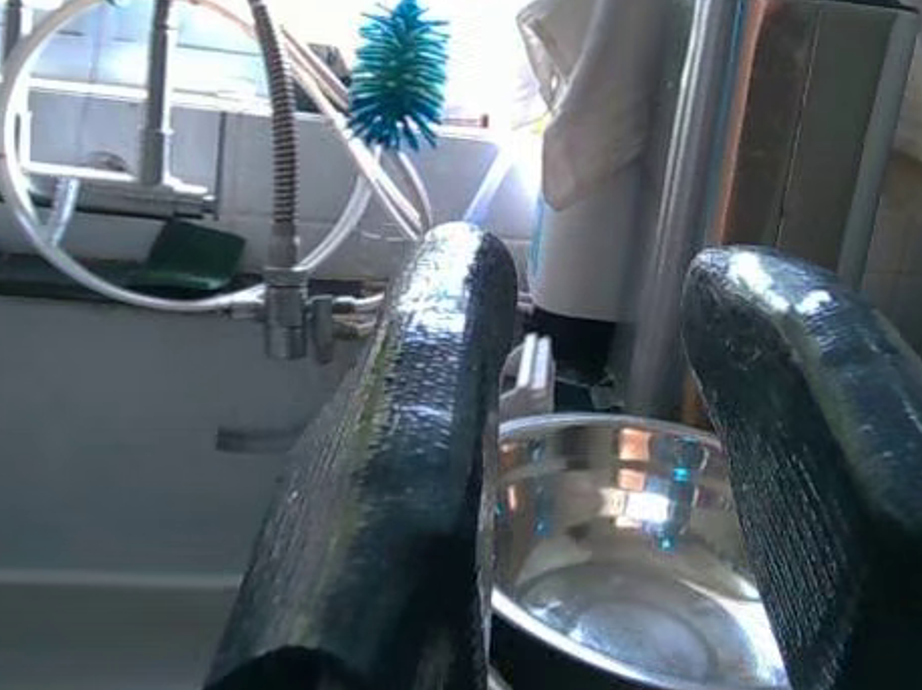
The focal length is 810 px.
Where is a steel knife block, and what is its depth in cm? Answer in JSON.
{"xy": [778, 105], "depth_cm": 38.8}
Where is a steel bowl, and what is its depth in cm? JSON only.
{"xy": [631, 618], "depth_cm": 26.8}
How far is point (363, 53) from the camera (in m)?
0.468
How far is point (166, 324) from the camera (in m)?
0.561
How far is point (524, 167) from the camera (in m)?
0.607
